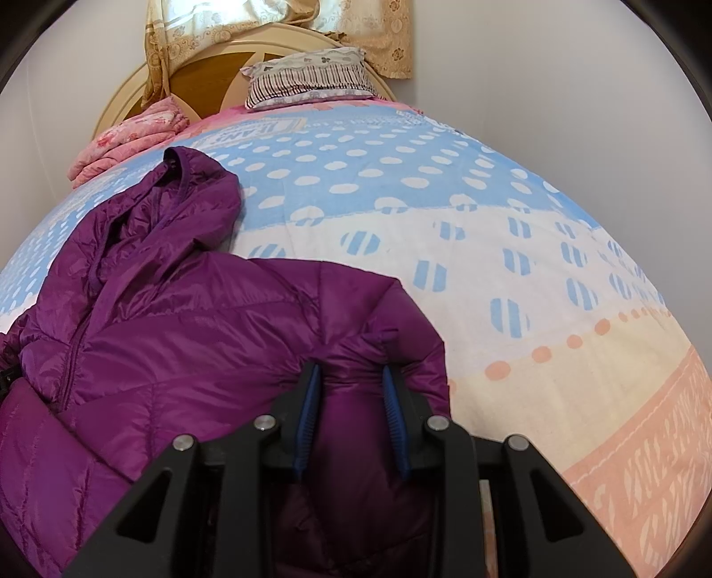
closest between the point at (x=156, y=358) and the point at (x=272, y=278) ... point at (x=156, y=358)
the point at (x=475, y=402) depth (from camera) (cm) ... 11.1
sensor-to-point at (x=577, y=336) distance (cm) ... 12.7
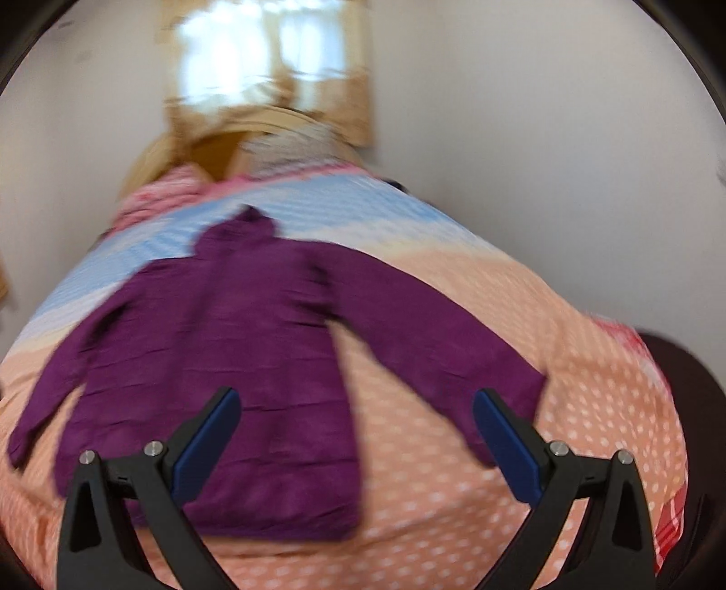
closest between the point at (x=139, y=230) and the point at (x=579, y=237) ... point at (x=579, y=237)
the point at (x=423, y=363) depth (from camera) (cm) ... 25.0
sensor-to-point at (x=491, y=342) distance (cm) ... 25.2
